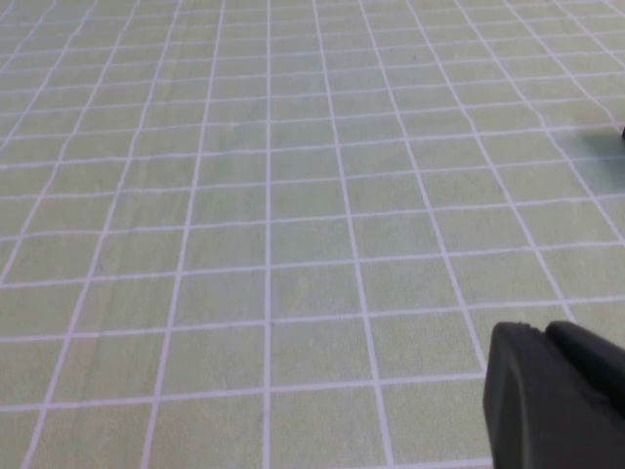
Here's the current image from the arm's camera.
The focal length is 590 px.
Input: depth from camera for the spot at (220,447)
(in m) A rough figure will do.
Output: 0.25
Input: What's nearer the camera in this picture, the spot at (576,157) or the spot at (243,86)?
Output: spot at (576,157)
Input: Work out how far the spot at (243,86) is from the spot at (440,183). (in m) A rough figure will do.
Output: 0.21
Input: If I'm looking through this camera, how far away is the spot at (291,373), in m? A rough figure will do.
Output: 0.28
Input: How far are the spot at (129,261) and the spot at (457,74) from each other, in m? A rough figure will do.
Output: 0.31
